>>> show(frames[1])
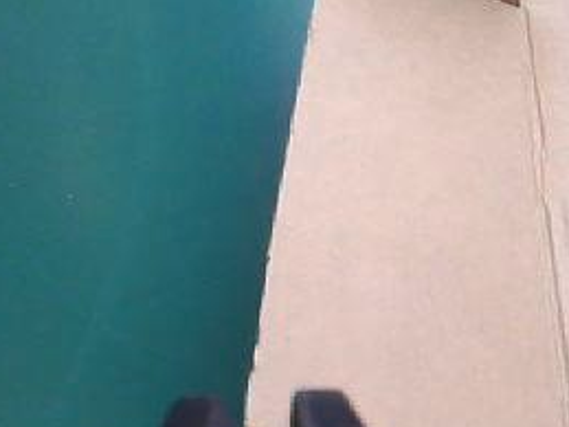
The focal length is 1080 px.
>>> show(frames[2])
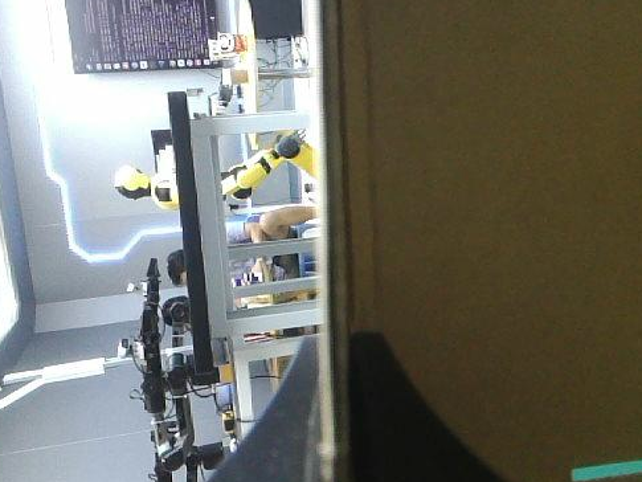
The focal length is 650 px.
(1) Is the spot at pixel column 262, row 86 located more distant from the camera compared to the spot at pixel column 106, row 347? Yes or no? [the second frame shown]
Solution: no
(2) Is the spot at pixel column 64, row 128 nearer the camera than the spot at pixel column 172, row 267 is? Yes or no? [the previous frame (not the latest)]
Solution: no
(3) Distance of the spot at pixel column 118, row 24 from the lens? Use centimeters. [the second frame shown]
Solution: Close to 453.8cm.
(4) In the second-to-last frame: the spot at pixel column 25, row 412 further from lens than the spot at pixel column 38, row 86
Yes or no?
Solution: no
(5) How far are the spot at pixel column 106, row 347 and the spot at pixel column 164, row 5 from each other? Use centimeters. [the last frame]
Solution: ~246.0cm
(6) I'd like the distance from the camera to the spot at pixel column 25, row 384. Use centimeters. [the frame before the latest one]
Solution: Roughly 36.0cm.
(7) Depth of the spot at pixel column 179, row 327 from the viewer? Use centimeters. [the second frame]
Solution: Close to 186.5cm.
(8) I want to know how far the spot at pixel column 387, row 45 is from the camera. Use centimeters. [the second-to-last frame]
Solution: It's about 41.5cm away.
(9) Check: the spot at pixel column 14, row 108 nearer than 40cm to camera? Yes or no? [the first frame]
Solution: no
